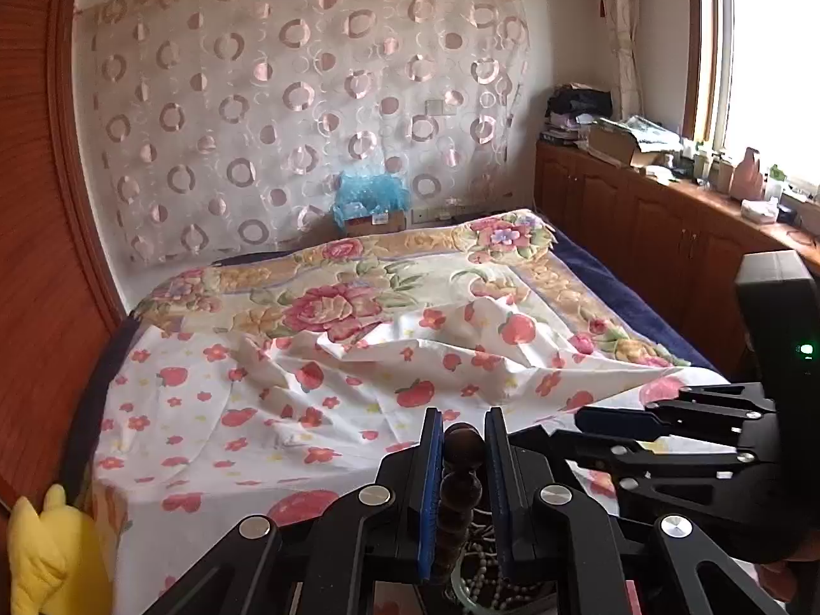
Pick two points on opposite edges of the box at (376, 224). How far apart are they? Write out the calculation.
Physical span ≈ 29.5 cm
Endpoints: (344, 230), (405, 219)
Span in the image = sqrt((405 - 344)^2 + (230 - 219)^2) = 62 px
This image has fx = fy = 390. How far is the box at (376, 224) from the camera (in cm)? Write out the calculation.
Distance from the camera = focal length * physical span / span in the image = 390 * 29.5 / 62 = 185.6 cm
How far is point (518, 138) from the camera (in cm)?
202.0
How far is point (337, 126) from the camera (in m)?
1.659
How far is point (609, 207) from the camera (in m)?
1.698
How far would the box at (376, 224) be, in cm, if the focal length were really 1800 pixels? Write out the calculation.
Distance from the camera = focal length * physical span / span in the image = 1800 * 29.5 / 62 = 856.5 cm
